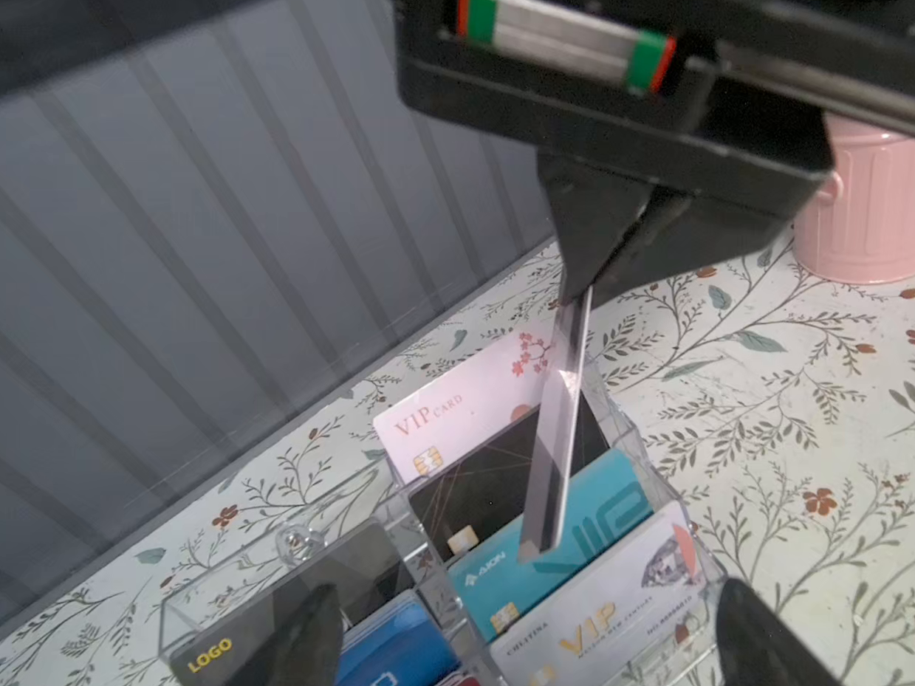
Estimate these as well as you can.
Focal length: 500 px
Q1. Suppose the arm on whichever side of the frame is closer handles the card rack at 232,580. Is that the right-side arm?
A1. no

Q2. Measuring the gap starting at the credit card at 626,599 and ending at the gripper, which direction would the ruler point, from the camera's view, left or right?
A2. left

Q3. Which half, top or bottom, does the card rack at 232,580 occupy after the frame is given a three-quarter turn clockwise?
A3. bottom

